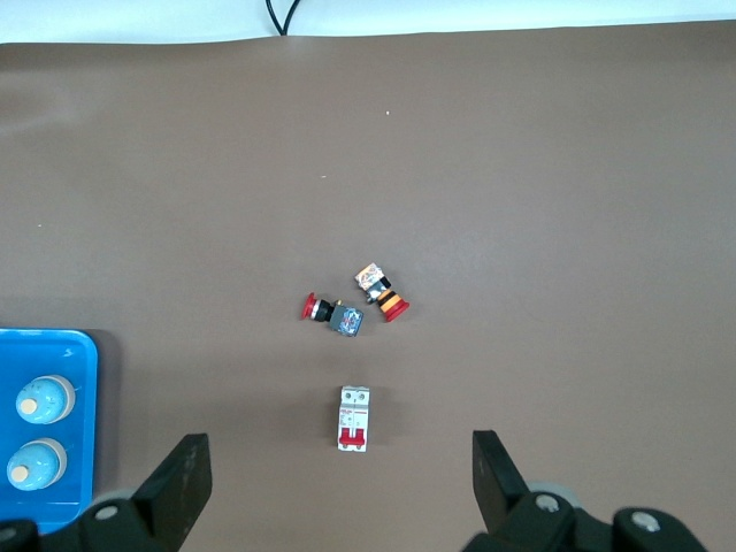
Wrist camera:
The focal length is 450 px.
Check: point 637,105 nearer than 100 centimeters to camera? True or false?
True
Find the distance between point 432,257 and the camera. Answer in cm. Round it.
Approximately 62 centimeters
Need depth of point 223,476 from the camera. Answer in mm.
Approximately 602 millimeters
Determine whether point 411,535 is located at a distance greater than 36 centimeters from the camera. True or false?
True
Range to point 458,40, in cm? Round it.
Approximately 63 centimeters
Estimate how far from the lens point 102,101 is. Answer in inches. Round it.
Approximately 25 inches
